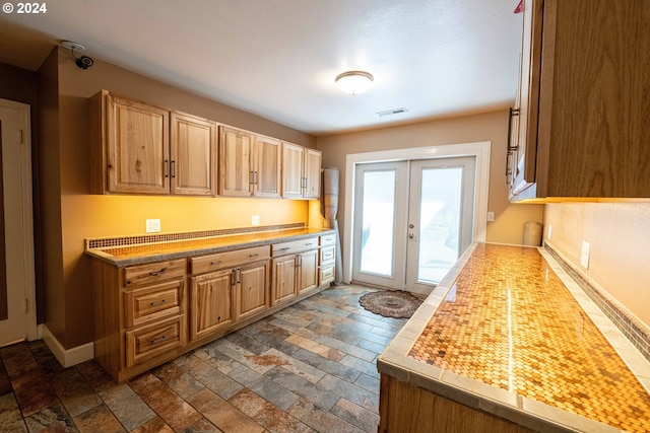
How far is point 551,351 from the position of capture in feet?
2.83

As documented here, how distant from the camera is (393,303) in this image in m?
3.61

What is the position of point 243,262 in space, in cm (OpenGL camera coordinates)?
(-82, -46, -276)

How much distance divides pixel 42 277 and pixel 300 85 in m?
3.00

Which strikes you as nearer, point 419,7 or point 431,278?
point 419,7

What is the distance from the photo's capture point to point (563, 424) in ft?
1.86

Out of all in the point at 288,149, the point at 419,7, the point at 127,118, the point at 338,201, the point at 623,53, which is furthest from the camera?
the point at 338,201

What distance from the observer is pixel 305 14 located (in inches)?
65.1

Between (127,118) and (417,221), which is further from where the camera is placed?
(417,221)

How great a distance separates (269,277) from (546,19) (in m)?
2.93

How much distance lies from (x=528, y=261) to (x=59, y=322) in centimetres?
388

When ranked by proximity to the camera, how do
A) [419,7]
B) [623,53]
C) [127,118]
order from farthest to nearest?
1. [127,118]
2. [419,7]
3. [623,53]

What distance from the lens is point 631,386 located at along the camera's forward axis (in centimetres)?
70

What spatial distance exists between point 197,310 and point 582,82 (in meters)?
2.69

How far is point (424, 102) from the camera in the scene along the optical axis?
2.98 m

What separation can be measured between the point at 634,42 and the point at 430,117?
3076mm

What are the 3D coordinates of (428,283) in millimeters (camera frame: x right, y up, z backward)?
(1460, -950, -3873)

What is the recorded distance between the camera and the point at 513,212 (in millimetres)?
3141

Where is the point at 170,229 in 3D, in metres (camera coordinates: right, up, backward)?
(-1.57, -0.13, -2.77)

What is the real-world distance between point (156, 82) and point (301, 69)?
4.62ft

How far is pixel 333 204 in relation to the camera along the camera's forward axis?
13.9 feet

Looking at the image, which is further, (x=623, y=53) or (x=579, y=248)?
(x=579, y=248)

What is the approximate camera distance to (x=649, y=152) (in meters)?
0.58
